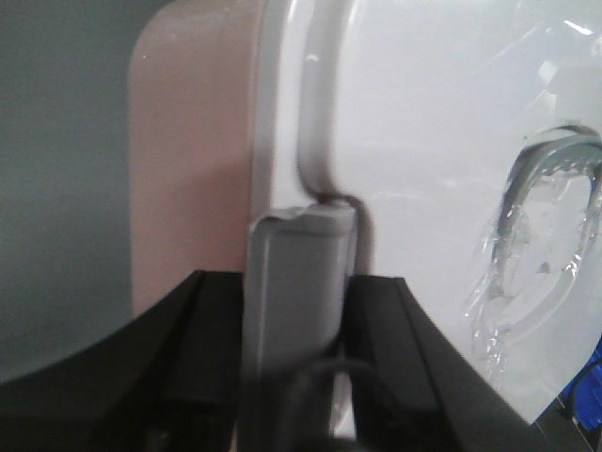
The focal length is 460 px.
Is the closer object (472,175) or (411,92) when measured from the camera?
(411,92)

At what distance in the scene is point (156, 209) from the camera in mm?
131

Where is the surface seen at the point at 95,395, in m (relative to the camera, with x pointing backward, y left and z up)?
(-0.060, 0.025, -0.025)

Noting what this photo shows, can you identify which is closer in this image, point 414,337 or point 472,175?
point 414,337

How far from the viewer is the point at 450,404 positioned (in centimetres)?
6.7

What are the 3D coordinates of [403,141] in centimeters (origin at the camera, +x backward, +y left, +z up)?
(-11.3, -2.8, 1.5)

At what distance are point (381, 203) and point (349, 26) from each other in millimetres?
43

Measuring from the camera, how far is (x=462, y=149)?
0.13 meters

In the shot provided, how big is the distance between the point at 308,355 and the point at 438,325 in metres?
0.08

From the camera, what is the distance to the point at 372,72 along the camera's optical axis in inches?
3.95

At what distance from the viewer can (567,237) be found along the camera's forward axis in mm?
222

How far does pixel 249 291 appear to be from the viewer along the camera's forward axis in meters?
0.09

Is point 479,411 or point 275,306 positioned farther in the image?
point 275,306

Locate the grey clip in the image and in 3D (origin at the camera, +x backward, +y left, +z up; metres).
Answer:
(301,274), at (-0.092, -0.002, -0.014)

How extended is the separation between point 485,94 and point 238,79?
74mm

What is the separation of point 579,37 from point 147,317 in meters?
0.16

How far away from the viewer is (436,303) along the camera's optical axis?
153 mm

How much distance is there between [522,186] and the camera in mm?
160
